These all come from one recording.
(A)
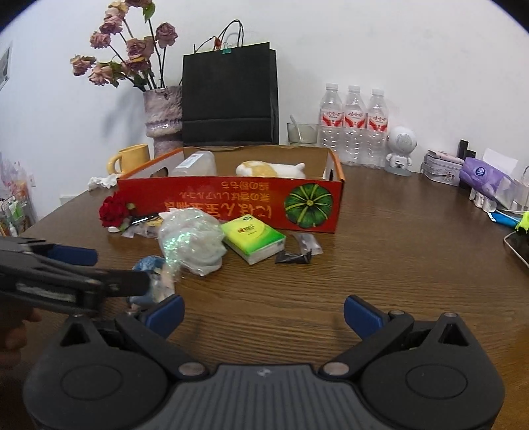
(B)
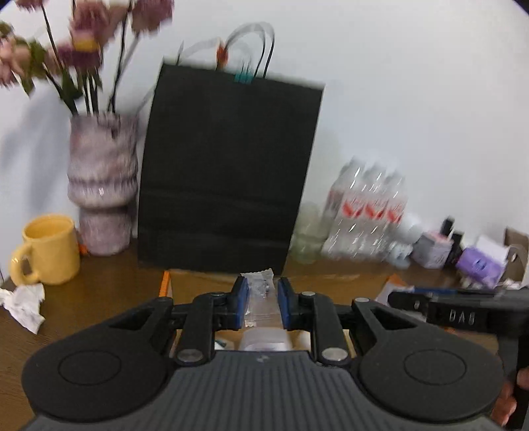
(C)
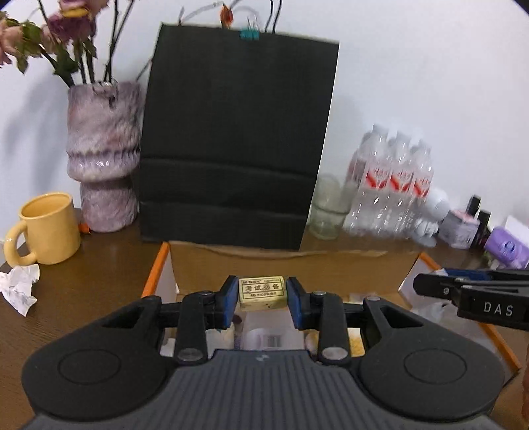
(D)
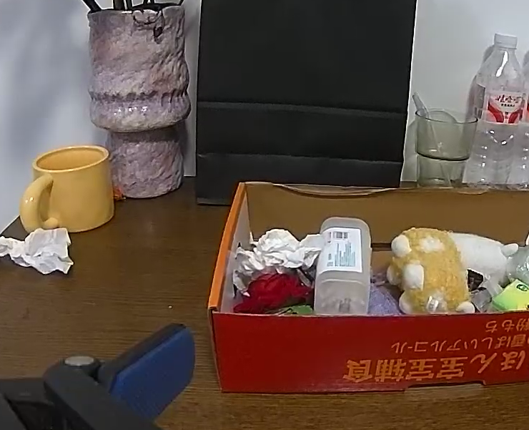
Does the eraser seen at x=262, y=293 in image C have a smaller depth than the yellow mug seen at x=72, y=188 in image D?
yes
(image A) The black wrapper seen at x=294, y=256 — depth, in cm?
25.9 centimetres
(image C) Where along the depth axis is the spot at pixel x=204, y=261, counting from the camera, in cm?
24.7 centimetres
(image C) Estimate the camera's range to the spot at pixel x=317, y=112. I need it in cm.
30.5 centimetres
